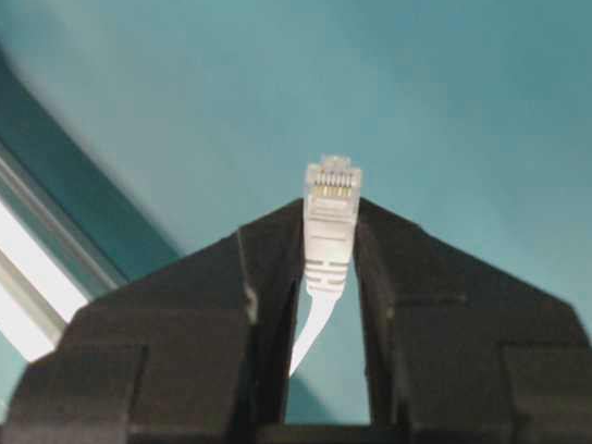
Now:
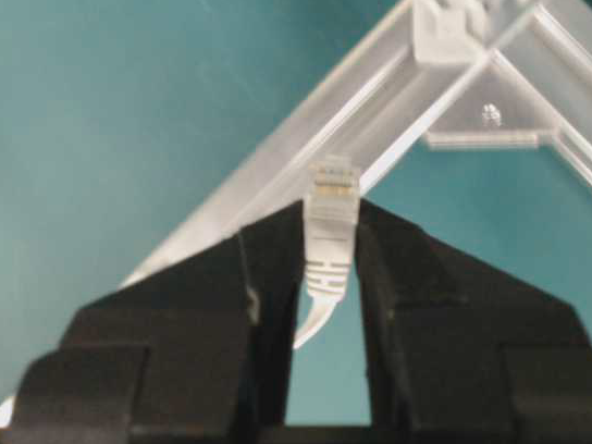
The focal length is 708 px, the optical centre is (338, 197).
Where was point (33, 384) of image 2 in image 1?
on the gripper
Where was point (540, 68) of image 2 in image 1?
out of view
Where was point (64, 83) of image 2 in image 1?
out of view
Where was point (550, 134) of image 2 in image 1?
out of view
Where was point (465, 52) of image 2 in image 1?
out of view
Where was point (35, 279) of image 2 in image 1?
out of view
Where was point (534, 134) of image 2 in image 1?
out of view
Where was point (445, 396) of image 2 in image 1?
on the gripper
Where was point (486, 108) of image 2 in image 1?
out of view
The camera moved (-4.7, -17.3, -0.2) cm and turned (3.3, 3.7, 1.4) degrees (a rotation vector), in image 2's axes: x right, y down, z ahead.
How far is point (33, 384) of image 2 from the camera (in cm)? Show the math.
In image 1: it moves with the camera, so can't triangulate
Estimated depth ≈ 7.2 cm
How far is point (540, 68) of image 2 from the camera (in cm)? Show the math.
In image 1: out of view, so can't triangulate
Estimated depth ≈ 21.2 cm
